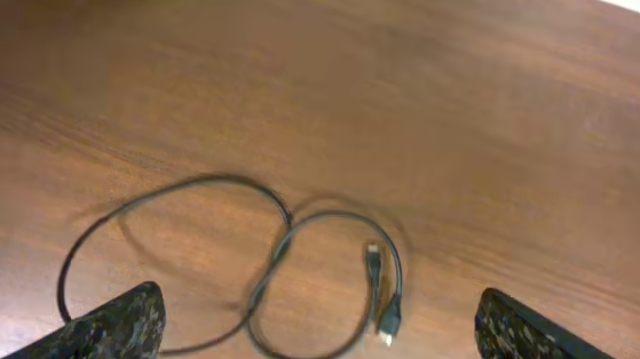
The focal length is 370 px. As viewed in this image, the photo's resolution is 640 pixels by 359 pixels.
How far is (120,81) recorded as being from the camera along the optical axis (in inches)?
16.93

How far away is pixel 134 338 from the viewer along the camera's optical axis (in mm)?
82

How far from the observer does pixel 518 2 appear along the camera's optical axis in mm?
504

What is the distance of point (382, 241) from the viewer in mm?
421

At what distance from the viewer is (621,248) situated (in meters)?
0.446

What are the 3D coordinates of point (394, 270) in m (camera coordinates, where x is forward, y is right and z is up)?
(0.416, 0.083, -0.102)

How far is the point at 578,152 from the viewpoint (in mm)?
467

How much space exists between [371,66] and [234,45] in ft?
0.561

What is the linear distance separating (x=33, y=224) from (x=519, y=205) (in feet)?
1.782

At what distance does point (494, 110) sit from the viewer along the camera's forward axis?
46.7cm

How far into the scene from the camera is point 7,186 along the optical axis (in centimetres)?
39.6

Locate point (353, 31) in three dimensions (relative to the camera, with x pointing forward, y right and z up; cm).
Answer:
(47.1, 4.3, 18.9)

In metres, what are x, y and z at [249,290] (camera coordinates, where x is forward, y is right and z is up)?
(0.398, -0.075, -0.119)

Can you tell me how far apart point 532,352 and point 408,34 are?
46.9cm

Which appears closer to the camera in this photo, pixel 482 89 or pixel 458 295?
pixel 458 295

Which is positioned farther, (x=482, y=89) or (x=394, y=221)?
(x=482, y=89)

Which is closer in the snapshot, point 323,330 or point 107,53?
point 323,330

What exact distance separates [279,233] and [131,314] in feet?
1.095

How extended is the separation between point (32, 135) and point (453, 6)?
0.536m

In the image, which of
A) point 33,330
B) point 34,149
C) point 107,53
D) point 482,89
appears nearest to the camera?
point 33,330

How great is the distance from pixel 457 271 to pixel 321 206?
6.81 inches

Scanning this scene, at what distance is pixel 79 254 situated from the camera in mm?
389

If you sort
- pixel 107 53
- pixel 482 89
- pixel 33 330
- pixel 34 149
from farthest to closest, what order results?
pixel 482 89 > pixel 107 53 > pixel 34 149 > pixel 33 330
